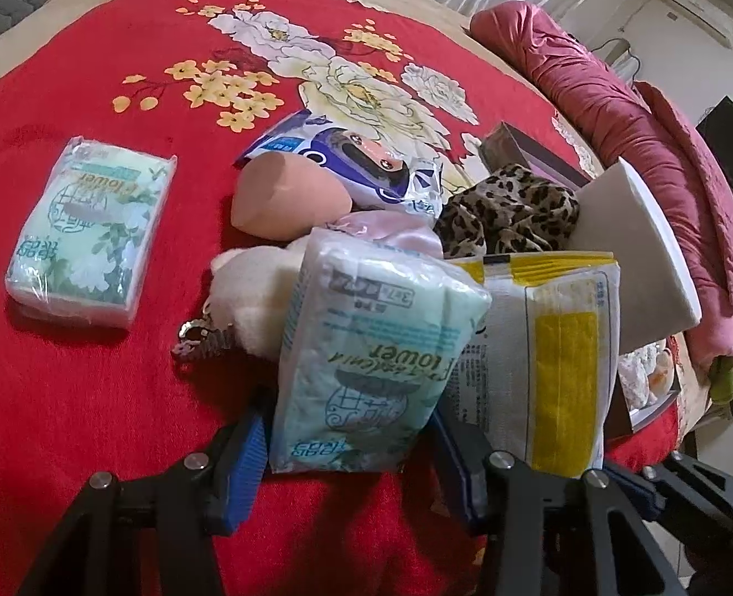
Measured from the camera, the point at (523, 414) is 97 mm away.
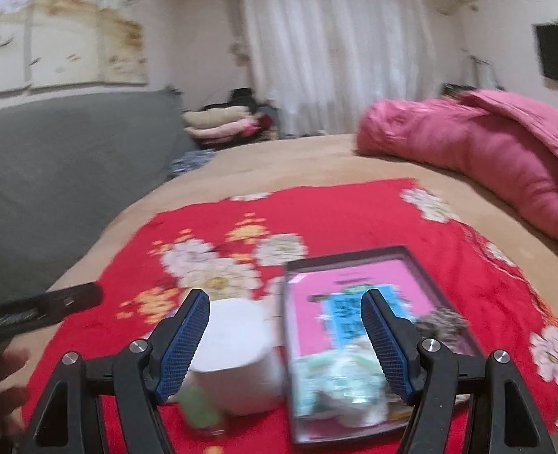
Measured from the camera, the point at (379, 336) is 89 mm away.
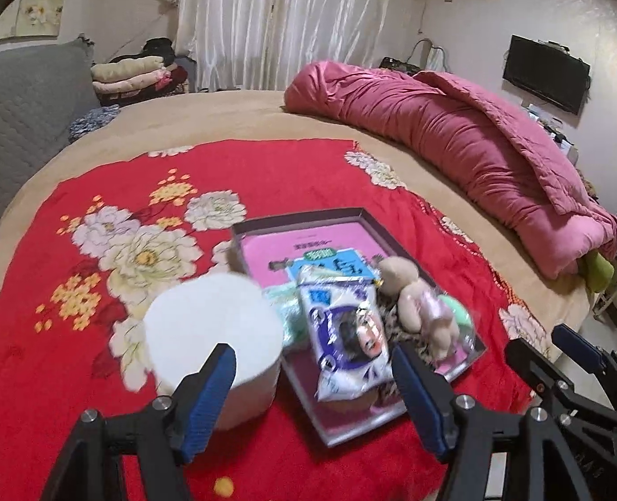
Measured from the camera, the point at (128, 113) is 1077 mm away.
